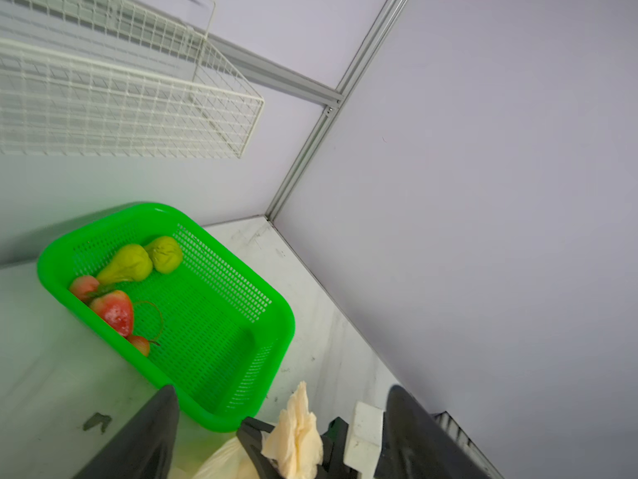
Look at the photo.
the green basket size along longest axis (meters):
0.375
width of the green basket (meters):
0.260
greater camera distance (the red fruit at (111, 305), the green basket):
green basket
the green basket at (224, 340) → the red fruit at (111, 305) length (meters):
0.209
